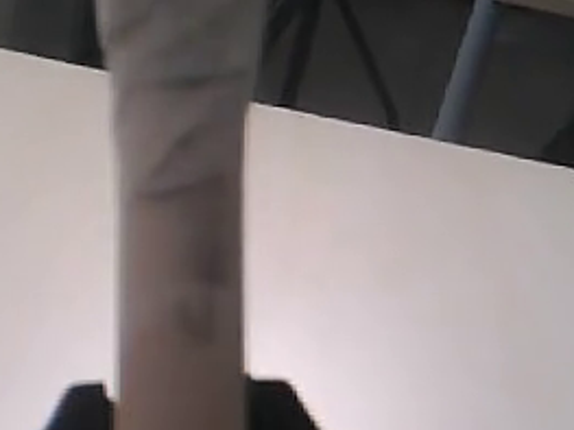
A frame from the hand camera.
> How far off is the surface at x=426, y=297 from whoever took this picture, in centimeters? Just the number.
65.5
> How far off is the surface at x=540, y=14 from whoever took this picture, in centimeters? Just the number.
160.7
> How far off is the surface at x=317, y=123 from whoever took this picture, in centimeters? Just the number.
87.0
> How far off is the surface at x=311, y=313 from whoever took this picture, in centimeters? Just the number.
60.6
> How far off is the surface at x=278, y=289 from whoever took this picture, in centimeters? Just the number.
62.1
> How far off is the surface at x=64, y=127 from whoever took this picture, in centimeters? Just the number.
75.0
